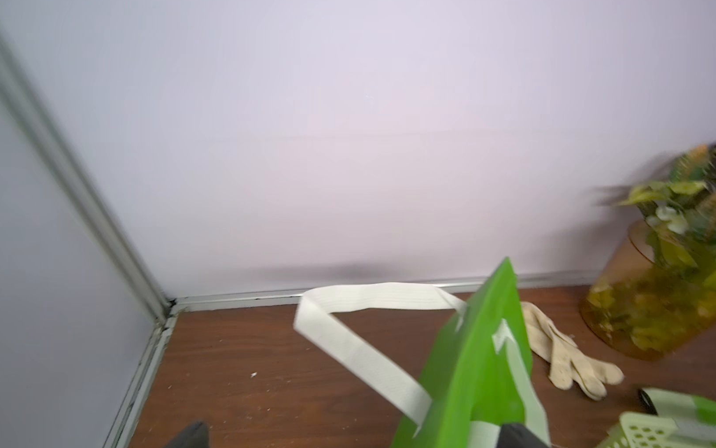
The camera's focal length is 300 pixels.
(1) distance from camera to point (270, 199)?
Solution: 49.4 cm
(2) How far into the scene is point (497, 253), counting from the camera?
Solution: 61.3 cm
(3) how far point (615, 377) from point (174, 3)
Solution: 76.6 cm
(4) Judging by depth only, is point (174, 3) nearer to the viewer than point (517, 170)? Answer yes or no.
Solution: yes
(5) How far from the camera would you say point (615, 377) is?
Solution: 45.5 cm
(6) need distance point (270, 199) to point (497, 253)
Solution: 45.6 cm
